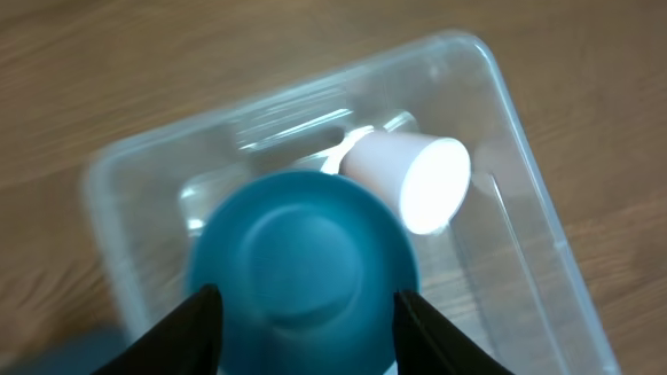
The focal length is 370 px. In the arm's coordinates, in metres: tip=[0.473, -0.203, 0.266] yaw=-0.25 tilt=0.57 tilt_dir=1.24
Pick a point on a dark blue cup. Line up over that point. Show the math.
Dark blue cup: pixel (303, 252)
Spot straight below the gripper: (297, 239)
Error right in the picture ≈ 0.005 m
Error up in the picture ≈ -0.012 m
Picture right, in the arm's axes = (cos(yaw), sin(yaw)) = (cos(-0.25), sin(-0.25)) = (0.969, -0.247)
Picture up, in the arm's axes = (-sin(yaw), cos(yaw)) = (0.247, 0.969)
Move = error right × picture right + error up × picture up = 0.005 × (0.969, -0.247) + (-0.012) × (0.247, 0.969) = (0.002, -0.013) m
New position = tip + move = (0.473, -0.203) + (0.002, -0.013) = (0.475, -0.216) m
Distance to move = √(0.002² + (-0.013)²) = 0.013 m
Already lined up (within 0.02 m)? 0.013 < 0.02, so yes
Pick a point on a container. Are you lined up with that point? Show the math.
Container: pixel (501, 278)
Spot straight below the gripper: (297, 239)
Error right in the picture ≈ 0.204 m
Error up in the picture ≈ -0.041 m
Picture right, in the arm's axes = (cos(yaw), sin(yaw)) = (cos(-0.25), sin(-0.25)) = (0.969, -0.247)
Picture up, in the arm's axes = (-sin(yaw), cos(yaw)) = (0.247, 0.969)
Move = error right × picture right + error up × picture up = 0.204 × (0.969, -0.247) + (-0.041) × (0.247, 0.969) = (0.188, -0.090) m
New position = tip + move = (0.473, -0.203) + (0.188, -0.090) = (0.661, -0.293) m
Distance to move = √(0.188² + (-0.090)²) = 0.208 m
Lined up (within 0.02 m)? 0.208 ≥ 0.02, so no
